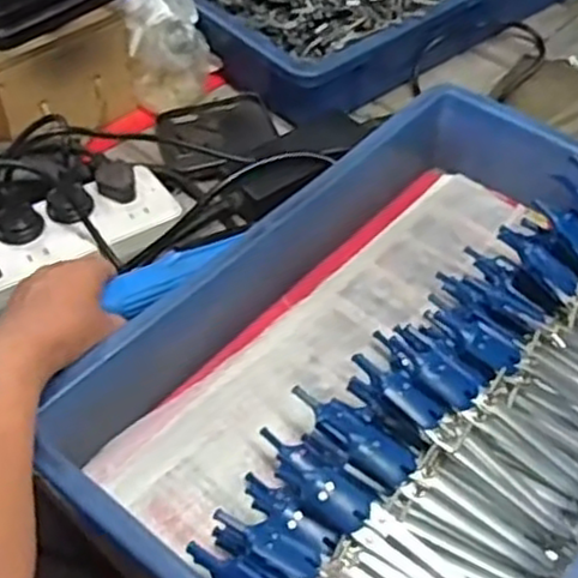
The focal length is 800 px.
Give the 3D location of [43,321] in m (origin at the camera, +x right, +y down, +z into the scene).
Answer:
(-0.138, 0.019, 0.444)

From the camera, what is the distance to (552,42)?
33.30 inches

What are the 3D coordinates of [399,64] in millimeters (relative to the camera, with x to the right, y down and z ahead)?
(103, -209, 755)

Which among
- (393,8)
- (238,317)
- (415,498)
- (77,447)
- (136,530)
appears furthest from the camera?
(393,8)

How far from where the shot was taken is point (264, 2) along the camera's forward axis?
0.785 m

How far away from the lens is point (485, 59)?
2.731ft

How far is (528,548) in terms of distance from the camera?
0.441 metres

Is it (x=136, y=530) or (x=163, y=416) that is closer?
(x=136, y=530)

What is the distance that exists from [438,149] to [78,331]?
1.175ft

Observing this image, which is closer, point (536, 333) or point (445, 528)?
point (445, 528)

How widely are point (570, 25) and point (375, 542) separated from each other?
0.657 meters

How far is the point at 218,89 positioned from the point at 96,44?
0.429 feet

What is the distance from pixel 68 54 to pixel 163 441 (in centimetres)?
37.1

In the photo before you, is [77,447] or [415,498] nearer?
[415,498]

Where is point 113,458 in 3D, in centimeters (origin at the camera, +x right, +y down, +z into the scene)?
(-11.2, 10.8, 50.1)

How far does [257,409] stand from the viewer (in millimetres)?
527

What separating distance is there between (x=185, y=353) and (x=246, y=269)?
0.263ft

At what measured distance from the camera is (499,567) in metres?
0.435

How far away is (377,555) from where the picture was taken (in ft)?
1.369

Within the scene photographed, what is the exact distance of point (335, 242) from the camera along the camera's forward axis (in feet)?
2.155

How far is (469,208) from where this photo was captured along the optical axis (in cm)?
65.6

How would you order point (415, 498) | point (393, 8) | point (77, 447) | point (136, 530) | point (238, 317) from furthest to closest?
point (393, 8) > point (238, 317) > point (77, 447) > point (415, 498) > point (136, 530)

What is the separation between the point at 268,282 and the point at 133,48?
0.294m
